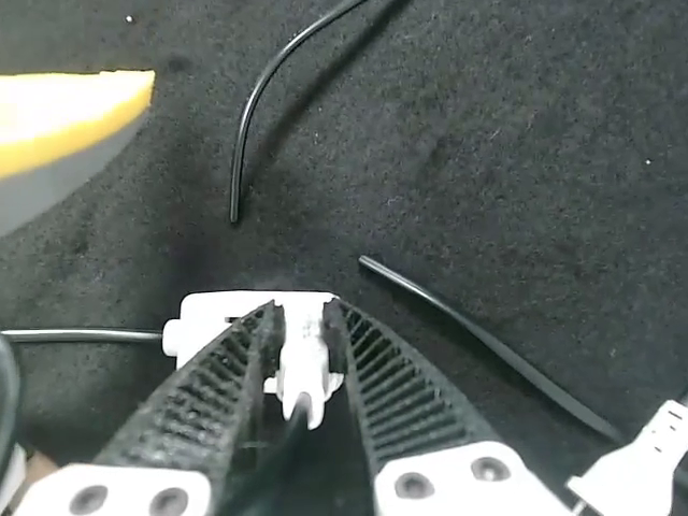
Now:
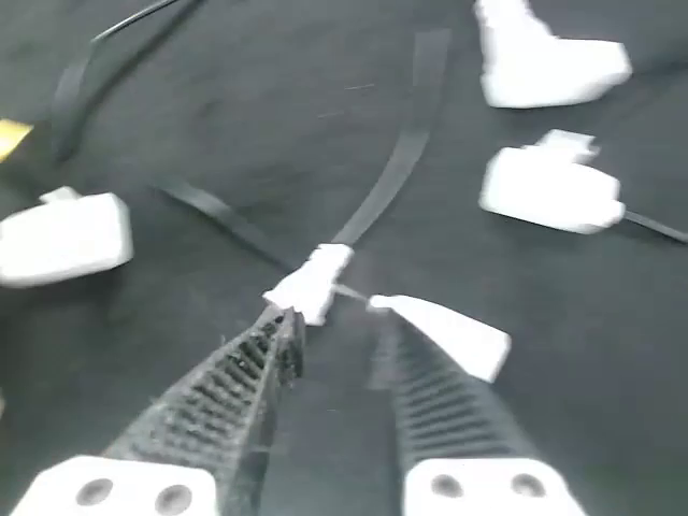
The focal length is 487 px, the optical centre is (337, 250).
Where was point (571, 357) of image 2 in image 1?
out of view
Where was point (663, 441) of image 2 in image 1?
out of view
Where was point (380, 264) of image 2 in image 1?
out of view
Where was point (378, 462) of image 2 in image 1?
out of view
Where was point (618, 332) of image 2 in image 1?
out of view
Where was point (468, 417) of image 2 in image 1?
on the gripper
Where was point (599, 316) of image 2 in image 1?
out of view
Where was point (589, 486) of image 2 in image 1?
out of view
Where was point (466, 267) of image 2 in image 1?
out of view
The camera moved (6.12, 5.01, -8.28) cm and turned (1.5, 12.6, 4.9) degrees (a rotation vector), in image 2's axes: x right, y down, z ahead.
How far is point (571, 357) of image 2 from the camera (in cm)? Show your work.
In image 1: out of view, so can't triangulate
Estimated depth ~ 23.3 cm
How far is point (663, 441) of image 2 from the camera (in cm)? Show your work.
In image 1: out of view, so can't triangulate
Estimated depth ~ 22.7 cm
